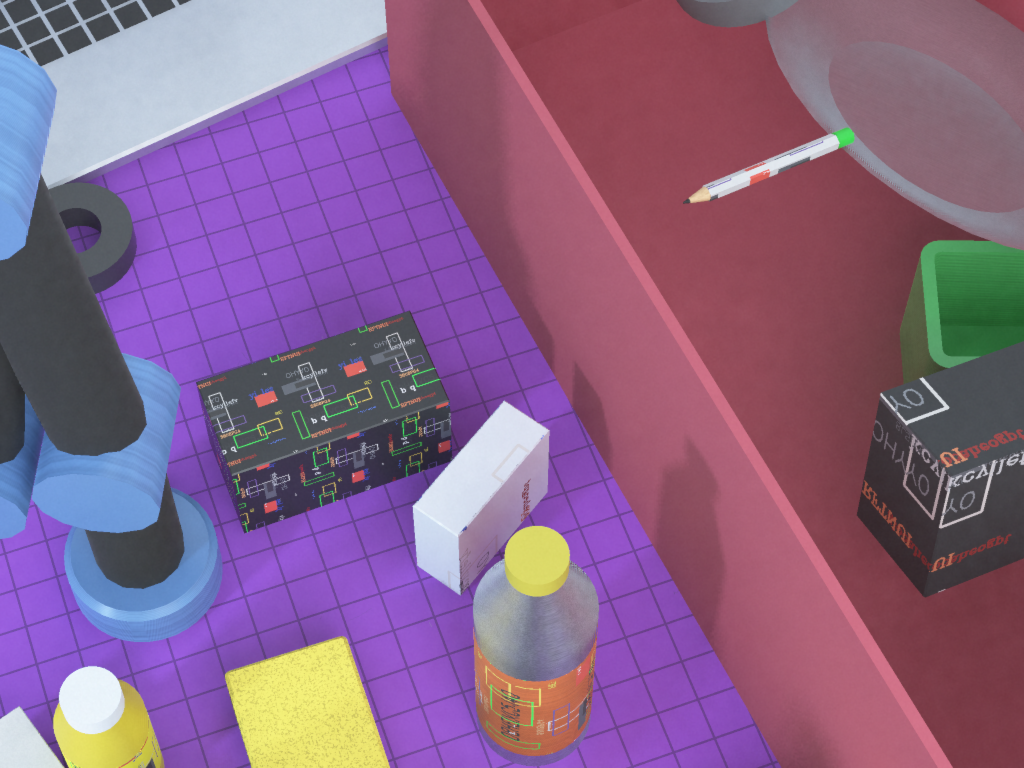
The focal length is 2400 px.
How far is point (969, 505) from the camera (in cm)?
117.4
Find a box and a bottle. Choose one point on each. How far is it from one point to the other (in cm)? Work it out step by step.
Box: pixel (481, 497), depth ~ 125.2 cm
Bottle: pixel (104, 723), depth ~ 116.2 cm
Offset across the image ~ 21.0 cm
Depth offset = 125.2 - 116.2 = 9.0 cm
Distance = sqrt(offset across the image**2 + depth offset**2) = sqrt(21.0**2 + 9.0**2) = 22.8 cm
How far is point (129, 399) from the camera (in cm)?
112.9
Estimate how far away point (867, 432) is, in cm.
135.2
